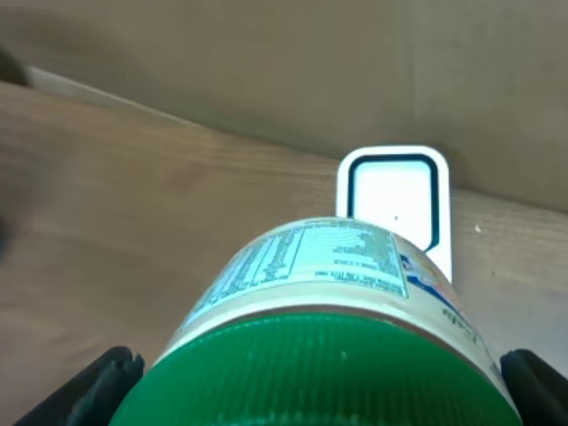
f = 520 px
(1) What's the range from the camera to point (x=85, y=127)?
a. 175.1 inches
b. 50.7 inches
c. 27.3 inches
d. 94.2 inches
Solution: c
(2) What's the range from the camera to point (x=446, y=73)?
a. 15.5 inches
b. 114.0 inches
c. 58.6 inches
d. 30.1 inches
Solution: a
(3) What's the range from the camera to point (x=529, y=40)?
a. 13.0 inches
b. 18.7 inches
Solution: a
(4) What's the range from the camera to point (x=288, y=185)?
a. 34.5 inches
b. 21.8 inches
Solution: b
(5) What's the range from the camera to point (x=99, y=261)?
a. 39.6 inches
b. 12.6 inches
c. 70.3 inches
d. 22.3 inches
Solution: d
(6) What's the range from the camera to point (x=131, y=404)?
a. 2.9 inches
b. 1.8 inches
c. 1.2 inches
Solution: a
